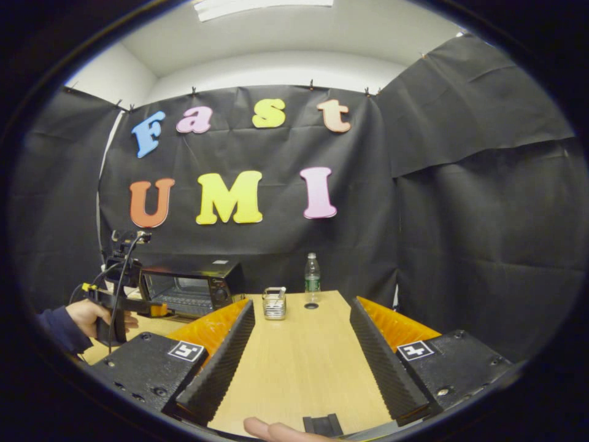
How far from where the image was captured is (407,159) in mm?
882

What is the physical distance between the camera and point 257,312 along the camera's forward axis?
26.93 inches

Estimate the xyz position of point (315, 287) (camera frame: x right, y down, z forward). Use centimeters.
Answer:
(8.7, 32.4, 79.6)

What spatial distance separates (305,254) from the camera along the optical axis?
0.983m

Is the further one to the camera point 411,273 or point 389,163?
point 389,163

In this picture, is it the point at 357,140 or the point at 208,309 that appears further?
the point at 357,140

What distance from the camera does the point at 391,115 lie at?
95.1 cm

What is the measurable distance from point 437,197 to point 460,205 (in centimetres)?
14.2

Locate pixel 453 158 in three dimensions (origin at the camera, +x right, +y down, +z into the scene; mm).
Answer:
(652, -300, 571)

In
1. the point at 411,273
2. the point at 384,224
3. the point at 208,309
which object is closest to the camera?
the point at 208,309

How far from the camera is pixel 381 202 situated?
1026mm

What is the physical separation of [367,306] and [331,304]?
0.712 meters

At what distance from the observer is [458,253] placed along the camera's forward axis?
0.579 metres

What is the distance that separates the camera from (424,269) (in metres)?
0.789

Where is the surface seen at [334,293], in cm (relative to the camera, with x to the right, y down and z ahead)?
(19.5, 40.5, 90.0)

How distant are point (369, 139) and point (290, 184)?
2.003 ft

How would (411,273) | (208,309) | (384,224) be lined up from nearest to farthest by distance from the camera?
(208,309)
(411,273)
(384,224)

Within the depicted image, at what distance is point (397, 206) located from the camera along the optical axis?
1027 millimetres

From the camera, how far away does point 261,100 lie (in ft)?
3.341

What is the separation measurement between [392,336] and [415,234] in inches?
38.23

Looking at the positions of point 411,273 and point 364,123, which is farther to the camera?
point 364,123

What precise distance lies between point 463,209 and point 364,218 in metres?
0.546

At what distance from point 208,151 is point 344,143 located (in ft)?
2.558
